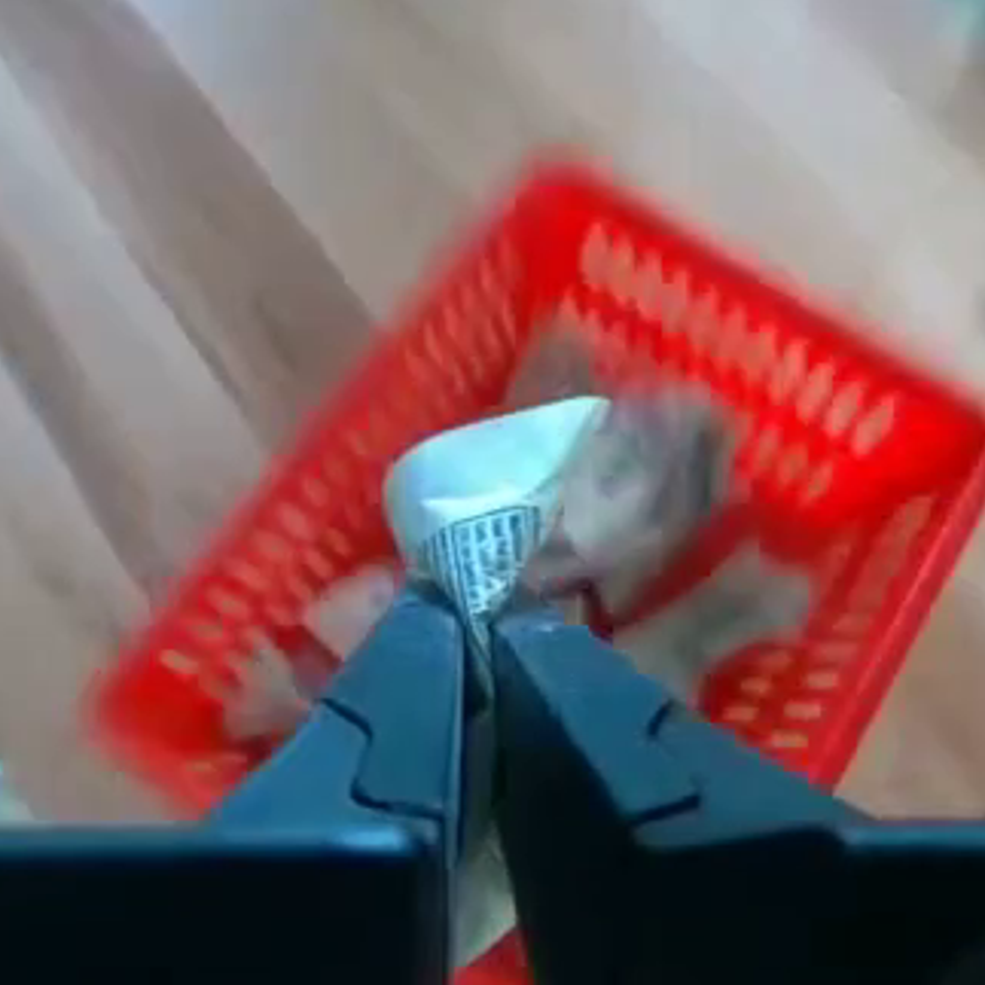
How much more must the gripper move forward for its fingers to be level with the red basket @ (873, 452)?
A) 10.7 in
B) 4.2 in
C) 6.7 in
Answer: B) 4.2 in
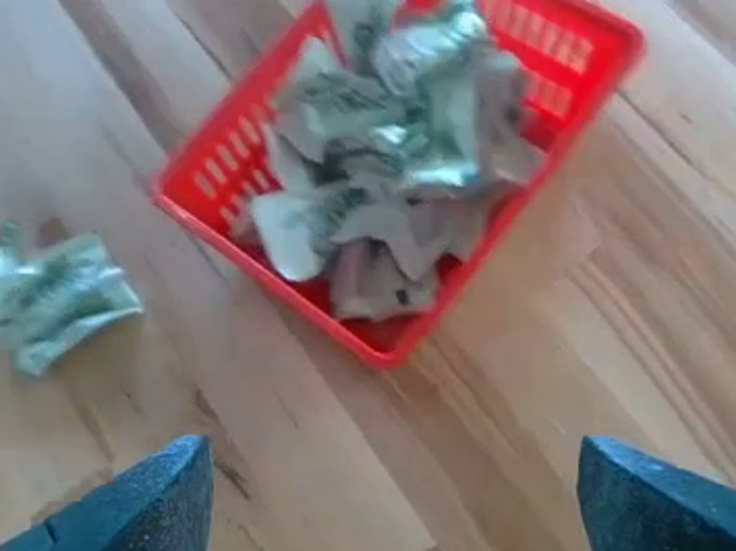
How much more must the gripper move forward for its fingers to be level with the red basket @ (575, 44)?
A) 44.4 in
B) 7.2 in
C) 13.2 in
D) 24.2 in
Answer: B) 7.2 in
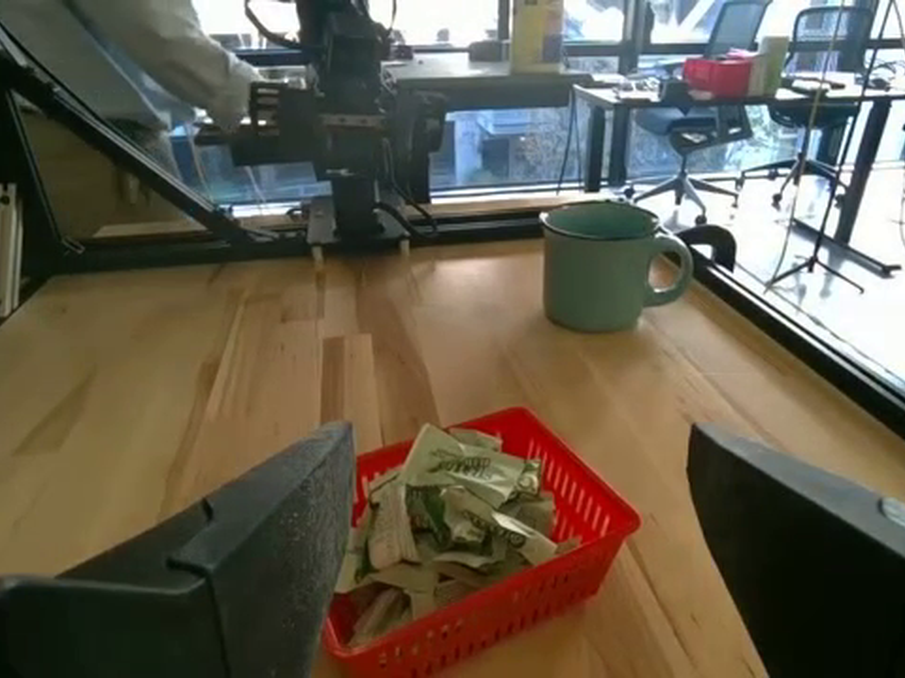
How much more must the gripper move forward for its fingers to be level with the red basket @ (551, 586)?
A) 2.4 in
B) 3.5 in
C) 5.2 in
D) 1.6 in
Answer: C) 5.2 in
